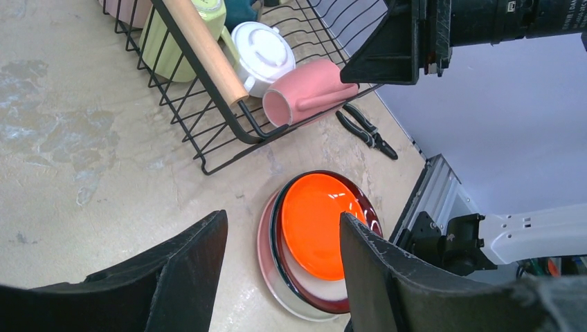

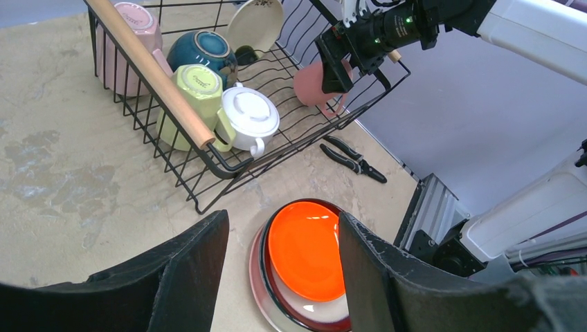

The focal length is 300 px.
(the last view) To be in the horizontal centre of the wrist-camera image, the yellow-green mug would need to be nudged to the right.
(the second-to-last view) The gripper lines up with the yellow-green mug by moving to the left.
